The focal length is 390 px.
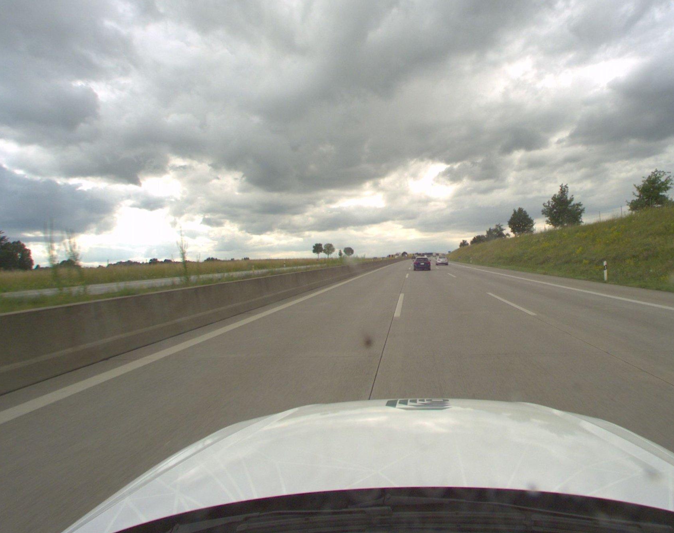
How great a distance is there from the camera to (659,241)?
2232 cm

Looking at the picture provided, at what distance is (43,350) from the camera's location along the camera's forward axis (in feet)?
19.8

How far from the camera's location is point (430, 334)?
7.27 metres

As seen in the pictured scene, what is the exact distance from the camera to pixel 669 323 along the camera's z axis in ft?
22.6

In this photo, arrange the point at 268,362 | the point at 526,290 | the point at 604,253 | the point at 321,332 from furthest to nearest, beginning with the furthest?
the point at 604,253
the point at 526,290
the point at 321,332
the point at 268,362

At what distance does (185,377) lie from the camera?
17.8 feet

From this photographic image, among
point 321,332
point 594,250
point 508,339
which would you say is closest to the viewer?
point 508,339

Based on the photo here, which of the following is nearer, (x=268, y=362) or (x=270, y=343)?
(x=268, y=362)

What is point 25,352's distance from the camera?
5.80 metres

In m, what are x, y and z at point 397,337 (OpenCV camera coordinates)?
(1.17, 1.29, 7.13)

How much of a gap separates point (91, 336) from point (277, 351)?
2725 mm

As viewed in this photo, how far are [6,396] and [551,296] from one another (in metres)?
13.1

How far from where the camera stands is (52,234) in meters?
7.85

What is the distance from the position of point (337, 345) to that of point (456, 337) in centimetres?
215

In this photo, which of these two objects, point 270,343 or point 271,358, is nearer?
point 271,358

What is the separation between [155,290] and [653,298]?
1409 centimetres

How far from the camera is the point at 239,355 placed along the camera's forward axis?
6543 mm

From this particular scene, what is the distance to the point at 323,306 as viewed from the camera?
1216cm

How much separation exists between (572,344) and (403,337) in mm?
2909

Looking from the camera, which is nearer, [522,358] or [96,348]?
[522,358]

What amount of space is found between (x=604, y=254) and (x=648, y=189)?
18309mm

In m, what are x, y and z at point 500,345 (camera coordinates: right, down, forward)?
(2.69, 1.28, 5.98)

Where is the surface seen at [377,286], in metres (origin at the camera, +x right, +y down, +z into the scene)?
(2.16, 1.00, 19.42)
